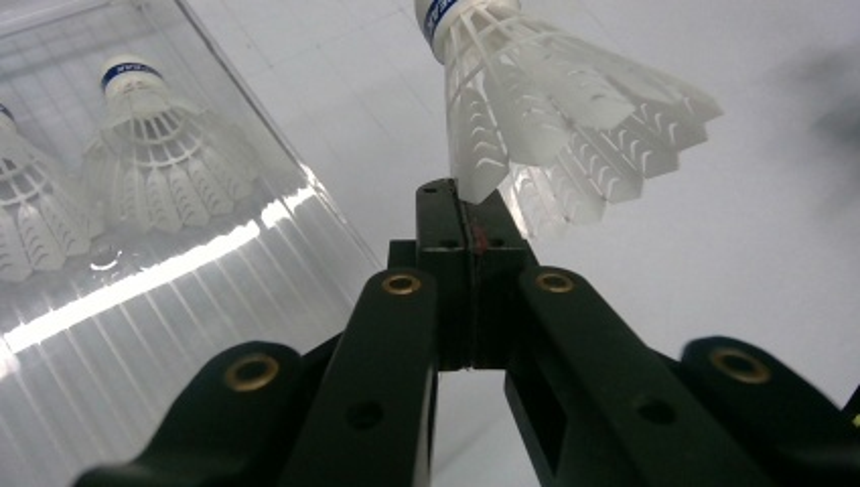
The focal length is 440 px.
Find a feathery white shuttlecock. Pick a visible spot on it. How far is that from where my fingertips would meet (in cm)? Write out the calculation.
Where the fingertips would meet: at (450, 224), depth ≈ 10.8 cm
Feathery white shuttlecock: at (169, 157), depth ≈ 20.1 cm
Ahead = object depth - fingertip depth = 20.1 - 10.8 = 9.3 cm
Right of the fingertips ≈ -12.5 cm
Down from the fingertips ≈ -3.5 cm
Total distance = √(ahead² + right² + down²) = √(9.3² + (-12.5)² + (-3.5)²) = 16.0 cm
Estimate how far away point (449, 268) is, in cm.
9.1
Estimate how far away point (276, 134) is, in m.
0.227
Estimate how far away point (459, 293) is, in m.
0.091
